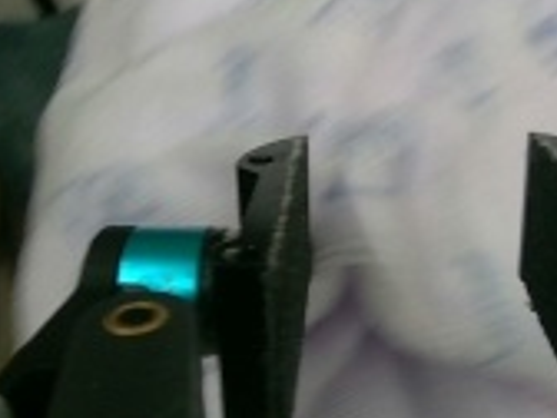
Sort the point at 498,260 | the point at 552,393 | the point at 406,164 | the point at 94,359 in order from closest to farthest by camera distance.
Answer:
1. the point at 94,359
2. the point at 552,393
3. the point at 498,260
4. the point at 406,164

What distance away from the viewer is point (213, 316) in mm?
76

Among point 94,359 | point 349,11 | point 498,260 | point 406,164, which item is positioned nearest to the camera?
point 94,359

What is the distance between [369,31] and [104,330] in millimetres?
169

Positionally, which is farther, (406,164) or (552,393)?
(406,164)

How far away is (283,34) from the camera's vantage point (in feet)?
0.715

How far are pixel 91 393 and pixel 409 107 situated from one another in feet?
0.508

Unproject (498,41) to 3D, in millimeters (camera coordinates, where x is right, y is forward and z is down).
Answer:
(64, 202, -49)

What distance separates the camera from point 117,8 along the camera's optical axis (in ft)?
0.820

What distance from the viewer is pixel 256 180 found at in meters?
0.091

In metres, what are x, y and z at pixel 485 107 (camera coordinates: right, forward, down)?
(0.057, 0.191, -0.028)

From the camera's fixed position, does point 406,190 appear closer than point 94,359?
No

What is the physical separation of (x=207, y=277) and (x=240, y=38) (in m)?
0.156

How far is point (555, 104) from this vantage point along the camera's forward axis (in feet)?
0.618

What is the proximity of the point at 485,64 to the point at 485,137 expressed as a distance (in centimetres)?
2.5

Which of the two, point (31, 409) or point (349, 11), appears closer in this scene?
point (31, 409)

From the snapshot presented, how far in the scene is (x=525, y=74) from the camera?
7.63 inches

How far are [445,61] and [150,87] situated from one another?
8.8 cm

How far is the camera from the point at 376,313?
0.168 meters

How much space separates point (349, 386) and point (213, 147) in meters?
0.074

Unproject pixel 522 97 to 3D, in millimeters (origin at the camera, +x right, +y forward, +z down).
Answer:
(67, 190, -30)

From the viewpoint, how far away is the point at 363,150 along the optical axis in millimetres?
194

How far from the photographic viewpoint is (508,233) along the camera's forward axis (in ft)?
0.559
